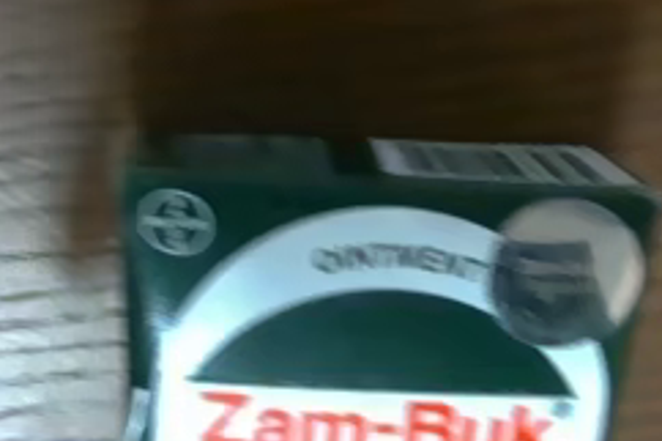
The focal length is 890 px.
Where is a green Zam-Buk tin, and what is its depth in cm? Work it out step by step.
Location: (387, 286)
Opposite edges: (133, 374), (620, 379)
Size in pixels = √((620 - 133)² + (379 - 374)²) = 487 px
True size ≈ 5.8 cm
Distance = focal length × true size / size in pixels = 890 × 5.8 / 487 = 10.6 cm
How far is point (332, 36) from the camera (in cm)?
11.7
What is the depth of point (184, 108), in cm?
12.1
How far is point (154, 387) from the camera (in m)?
0.105
